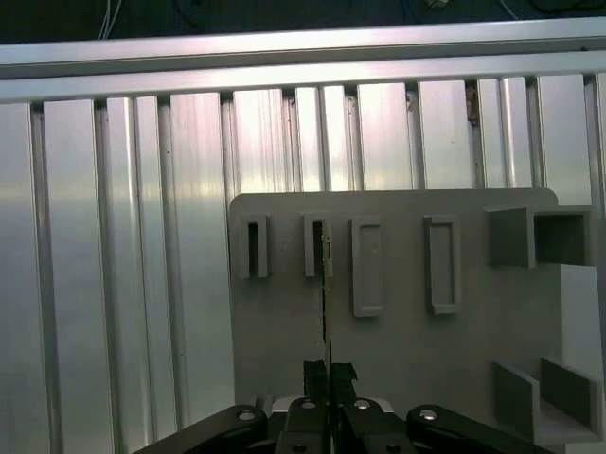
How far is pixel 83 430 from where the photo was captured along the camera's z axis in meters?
0.23

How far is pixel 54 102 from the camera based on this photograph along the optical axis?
0.23 m

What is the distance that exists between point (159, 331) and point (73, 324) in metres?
0.05

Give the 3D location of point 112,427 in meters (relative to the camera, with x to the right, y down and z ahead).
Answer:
(-0.118, 0.122, 0.232)

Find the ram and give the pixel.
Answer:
(327, 307)

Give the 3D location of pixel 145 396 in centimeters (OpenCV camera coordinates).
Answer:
(-9.8, 10.3, 23.4)

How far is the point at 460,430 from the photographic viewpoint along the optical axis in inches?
3.85

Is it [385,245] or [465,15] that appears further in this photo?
[465,15]

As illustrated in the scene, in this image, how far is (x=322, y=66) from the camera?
239mm

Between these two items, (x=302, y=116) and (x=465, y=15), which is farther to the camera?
(x=465, y=15)

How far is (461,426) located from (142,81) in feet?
0.81

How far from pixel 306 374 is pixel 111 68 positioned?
0.22m

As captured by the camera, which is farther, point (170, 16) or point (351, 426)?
point (170, 16)

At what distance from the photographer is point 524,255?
0.20m

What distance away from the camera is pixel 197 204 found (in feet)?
0.78

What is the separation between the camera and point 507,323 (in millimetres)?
232

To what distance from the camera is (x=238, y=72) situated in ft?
0.78

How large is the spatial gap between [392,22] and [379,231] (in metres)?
1.06
